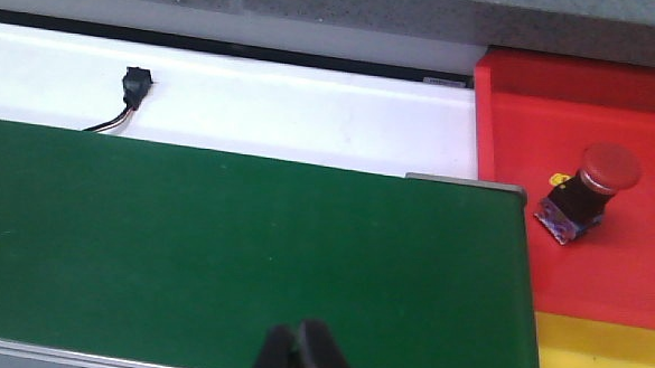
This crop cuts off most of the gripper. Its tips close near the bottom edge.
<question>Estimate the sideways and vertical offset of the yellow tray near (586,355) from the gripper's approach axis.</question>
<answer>right 19.2 centimetres, down 14.4 centimetres</answer>
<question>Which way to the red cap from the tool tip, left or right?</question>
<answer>right</answer>
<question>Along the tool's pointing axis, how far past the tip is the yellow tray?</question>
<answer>21.0 centimetres</answer>
